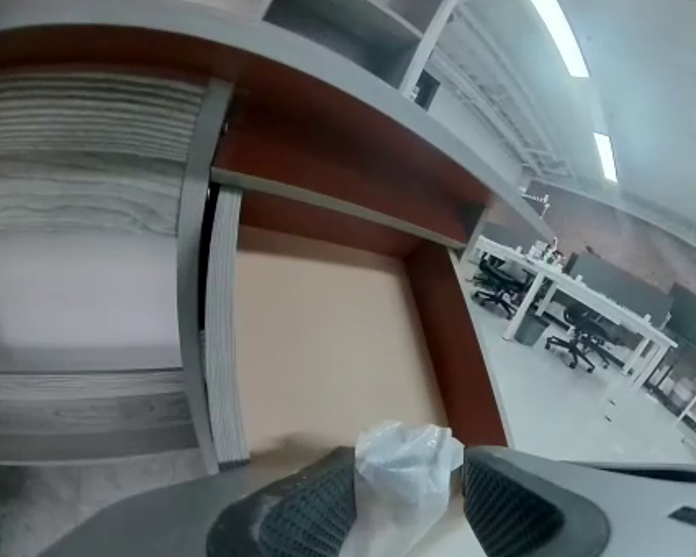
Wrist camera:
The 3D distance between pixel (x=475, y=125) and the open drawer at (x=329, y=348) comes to 4767 millimeters.
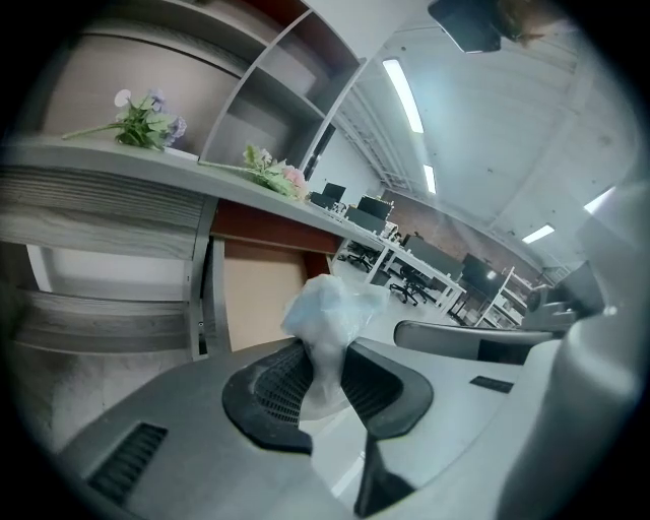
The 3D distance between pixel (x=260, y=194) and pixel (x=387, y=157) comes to 4533 millimeters.
